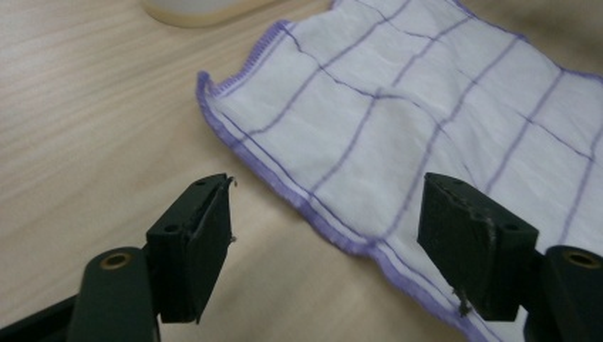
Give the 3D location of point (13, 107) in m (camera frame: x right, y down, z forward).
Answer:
(-0.146, -0.032, 0.155)

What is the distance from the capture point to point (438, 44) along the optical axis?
0.244 m

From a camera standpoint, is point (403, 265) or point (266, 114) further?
point (266, 114)

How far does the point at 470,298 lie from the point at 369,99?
0.480ft

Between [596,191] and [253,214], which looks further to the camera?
[596,191]

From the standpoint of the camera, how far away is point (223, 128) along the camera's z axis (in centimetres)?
16.3

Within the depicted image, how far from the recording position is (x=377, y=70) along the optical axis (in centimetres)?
21.6

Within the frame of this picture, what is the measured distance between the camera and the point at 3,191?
133 millimetres

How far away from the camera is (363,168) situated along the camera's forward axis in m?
0.170

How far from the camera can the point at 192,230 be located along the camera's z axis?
0.070 meters

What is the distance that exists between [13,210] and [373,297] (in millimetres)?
158

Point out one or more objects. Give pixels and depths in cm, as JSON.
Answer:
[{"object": "hem", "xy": [334, 231], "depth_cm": 14.8}]

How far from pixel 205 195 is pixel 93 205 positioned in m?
0.086

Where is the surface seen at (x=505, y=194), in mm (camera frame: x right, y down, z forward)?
(118, 13, 177)

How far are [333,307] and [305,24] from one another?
17.6 cm

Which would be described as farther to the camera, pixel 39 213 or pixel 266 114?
pixel 266 114

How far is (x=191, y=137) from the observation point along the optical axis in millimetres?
163

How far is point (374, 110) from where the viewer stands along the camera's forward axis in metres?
0.195
